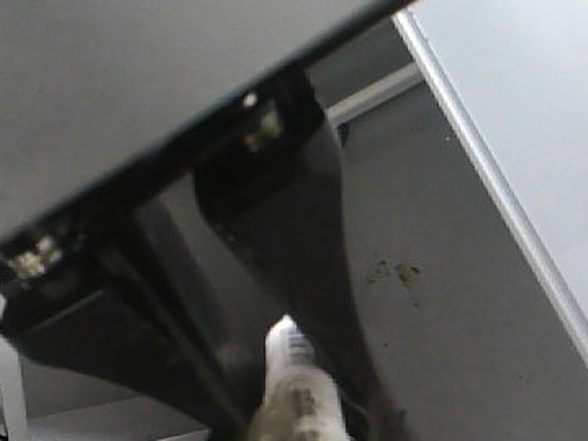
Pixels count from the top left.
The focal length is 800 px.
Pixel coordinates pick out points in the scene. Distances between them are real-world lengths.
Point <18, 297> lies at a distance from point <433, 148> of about 114.7 cm.
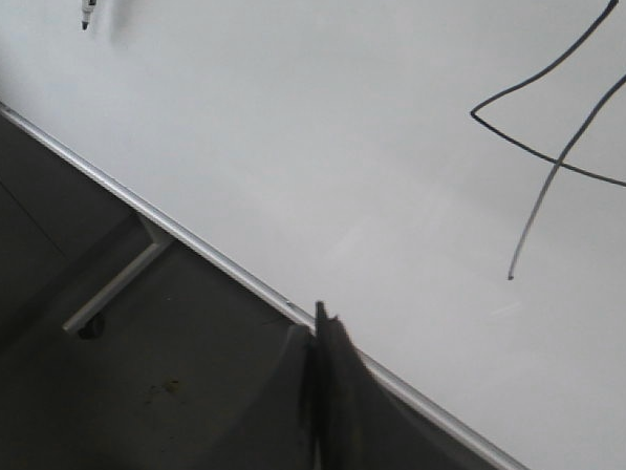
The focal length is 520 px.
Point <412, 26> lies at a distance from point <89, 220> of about 105.7 cm.
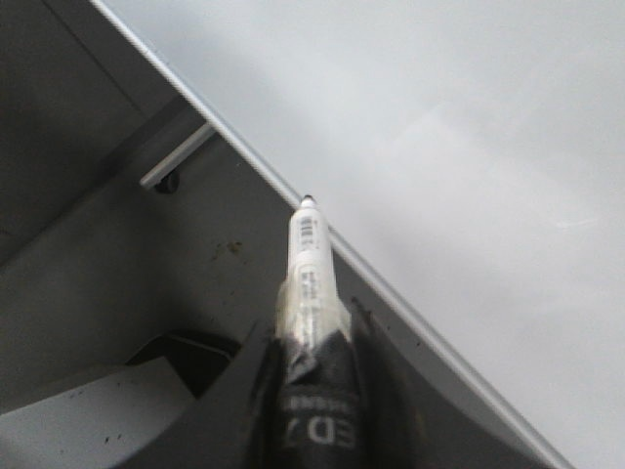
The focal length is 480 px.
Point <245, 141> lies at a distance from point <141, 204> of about 89.6 cm.
